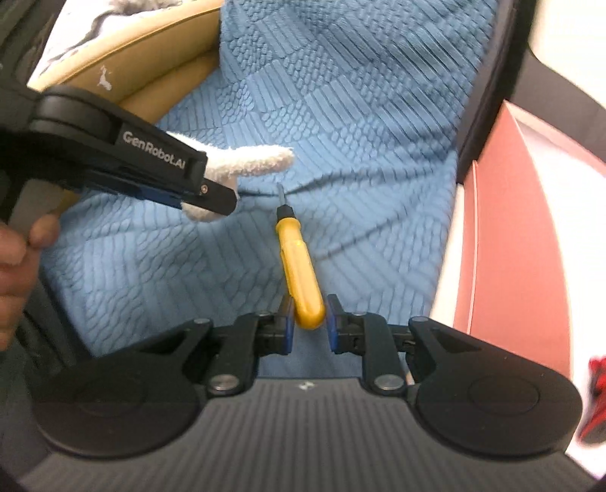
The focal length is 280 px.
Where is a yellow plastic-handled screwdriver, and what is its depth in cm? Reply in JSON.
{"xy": [301, 265], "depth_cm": 15.4}
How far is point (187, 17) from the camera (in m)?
0.26
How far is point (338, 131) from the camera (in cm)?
34.6
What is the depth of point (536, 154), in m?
0.23
